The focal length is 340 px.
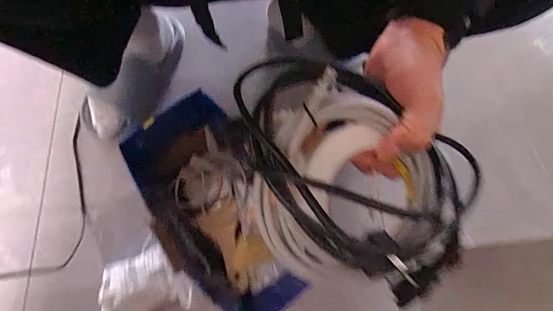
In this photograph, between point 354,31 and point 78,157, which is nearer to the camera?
point 354,31

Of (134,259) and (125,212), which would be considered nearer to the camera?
(134,259)

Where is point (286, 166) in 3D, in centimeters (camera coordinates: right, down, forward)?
(0.8, 0.7, 23.0)

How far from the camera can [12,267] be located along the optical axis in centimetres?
57.5

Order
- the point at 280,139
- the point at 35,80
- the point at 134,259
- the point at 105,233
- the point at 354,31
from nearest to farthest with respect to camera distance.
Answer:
the point at 280,139 → the point at 354,31 → the point at 134,259 → the point at 105,233 → the point at 35,80

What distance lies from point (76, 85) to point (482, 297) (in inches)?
29.70

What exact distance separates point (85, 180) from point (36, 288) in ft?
0.595

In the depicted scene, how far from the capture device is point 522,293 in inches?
14.12

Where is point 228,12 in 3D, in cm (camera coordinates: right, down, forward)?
(-9.9, -29.7, 69.6)

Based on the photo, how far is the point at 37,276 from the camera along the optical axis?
0.576 metres

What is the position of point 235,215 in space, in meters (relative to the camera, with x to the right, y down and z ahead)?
(-0.060, 0.089, 0.515)

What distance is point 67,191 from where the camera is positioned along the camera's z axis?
2.049 feet

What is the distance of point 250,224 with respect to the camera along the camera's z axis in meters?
0.505

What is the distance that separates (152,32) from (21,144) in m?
0.319

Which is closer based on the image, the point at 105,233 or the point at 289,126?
the point at 289,126

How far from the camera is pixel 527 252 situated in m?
0.349

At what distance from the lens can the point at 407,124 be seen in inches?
9.92

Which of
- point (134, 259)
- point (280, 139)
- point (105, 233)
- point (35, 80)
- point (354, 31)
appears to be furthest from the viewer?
point (35, 80)

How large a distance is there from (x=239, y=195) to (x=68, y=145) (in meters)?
0.363

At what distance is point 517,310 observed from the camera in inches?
14.32

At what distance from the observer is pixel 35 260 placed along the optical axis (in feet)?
1.917

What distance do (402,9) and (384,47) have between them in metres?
0.118

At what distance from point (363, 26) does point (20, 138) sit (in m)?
0.645
